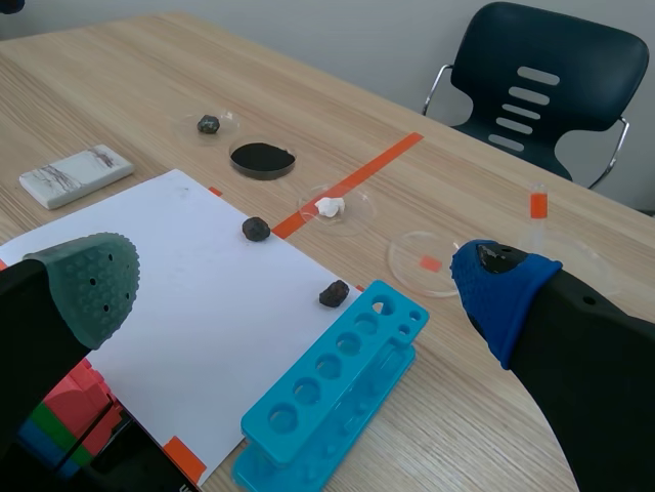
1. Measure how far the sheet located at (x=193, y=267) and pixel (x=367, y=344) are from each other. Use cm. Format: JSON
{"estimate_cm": 20.8}
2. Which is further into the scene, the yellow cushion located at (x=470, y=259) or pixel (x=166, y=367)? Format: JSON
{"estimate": null}
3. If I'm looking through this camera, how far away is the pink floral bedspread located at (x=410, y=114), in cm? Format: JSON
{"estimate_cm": null}
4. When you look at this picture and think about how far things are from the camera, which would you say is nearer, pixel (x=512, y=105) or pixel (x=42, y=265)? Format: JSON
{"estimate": "pixel (x=42, y=265)"}
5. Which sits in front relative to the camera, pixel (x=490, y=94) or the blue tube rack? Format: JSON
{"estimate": "blue tube rack"}
